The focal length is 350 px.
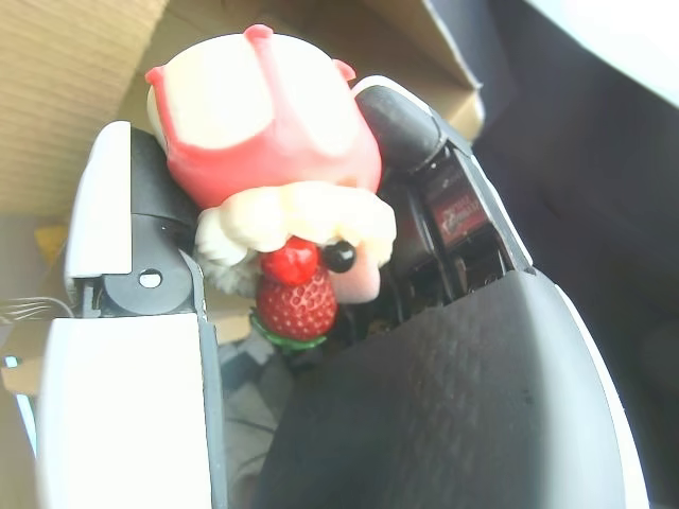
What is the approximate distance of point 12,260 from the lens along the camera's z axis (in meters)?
0.294

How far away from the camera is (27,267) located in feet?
1.012

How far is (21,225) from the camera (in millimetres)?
277

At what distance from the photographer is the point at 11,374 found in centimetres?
18.9

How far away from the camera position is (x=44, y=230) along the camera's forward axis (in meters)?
0.292
